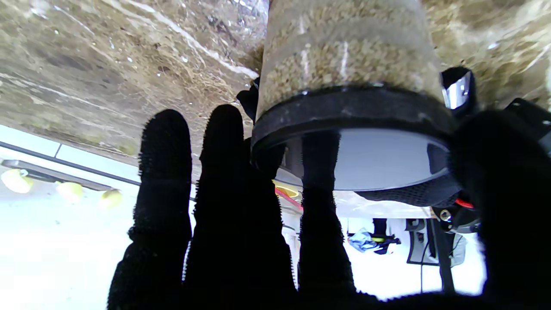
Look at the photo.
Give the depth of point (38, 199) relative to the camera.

The camera is 439 millimeters from point (38, 199).

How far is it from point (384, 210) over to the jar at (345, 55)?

roughly 703 millimeters

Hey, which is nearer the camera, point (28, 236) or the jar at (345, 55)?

That's the jar at (345, 55).

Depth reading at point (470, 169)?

Somewhere near 66 millimeters.

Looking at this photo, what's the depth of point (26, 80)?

Close to 231 millimeters.

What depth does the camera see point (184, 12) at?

Estimated at 145 millimeters.

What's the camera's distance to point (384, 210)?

Maybe 681 millimeters.

